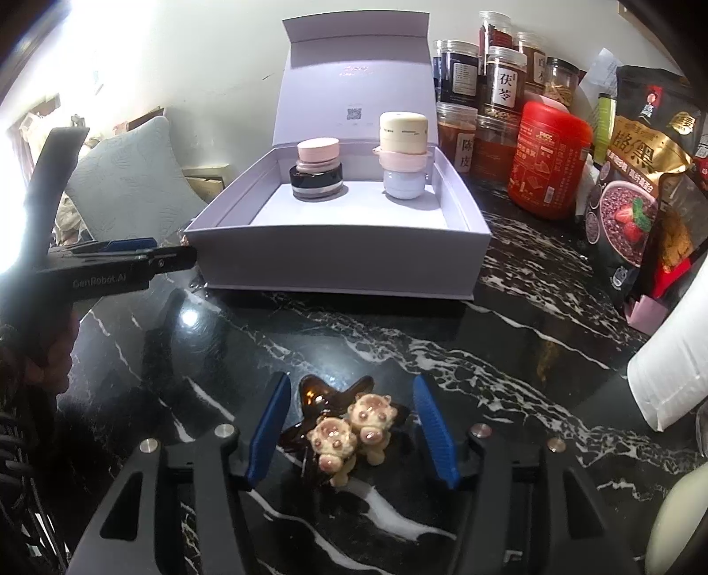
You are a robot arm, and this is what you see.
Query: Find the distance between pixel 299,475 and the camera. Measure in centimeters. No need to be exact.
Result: 12 cm
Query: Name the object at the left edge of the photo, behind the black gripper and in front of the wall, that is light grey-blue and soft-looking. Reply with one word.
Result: Cushion
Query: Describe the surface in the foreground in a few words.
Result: Glossy black marble with white veins
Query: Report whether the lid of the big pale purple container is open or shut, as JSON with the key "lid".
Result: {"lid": "open"}
